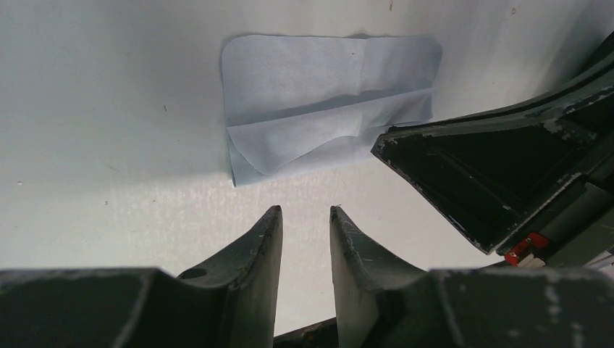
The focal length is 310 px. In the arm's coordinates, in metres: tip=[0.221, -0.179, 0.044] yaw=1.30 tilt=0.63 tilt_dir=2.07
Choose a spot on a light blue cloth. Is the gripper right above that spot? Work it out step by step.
Light blue cloth: pixel (321, 90)
Where the gripper would land: (276, 181)
Gap right in the picture ≈ 0.029 m
Gap up in the picture ≈ 0.049 m
Picture right, in the arm's axes = (cos(yaw), sin(yaw)) = (cos(1.30), sin(1.30)) = (0.267, 0.964)
Picture up, in the arm's axes = (-sin(yaw), cos(yaw)) = (-0.964, 0.267)
Move = gap right × picture right + gap up × picture up = 0.029 × (0.267, 0.964) + 0.049 × (-0.964, 0.267) = (-0.039, 0.041) m
New position = tip + move = (0.221, -0.179) + (-0.039, 0.041) = (0.182, -0.138) m
Length of the move = √((-0.039)² + 0.041²) = 0.057 m
Lined up (within 0.02 m)? 0.057 ≥ 0.02, so no
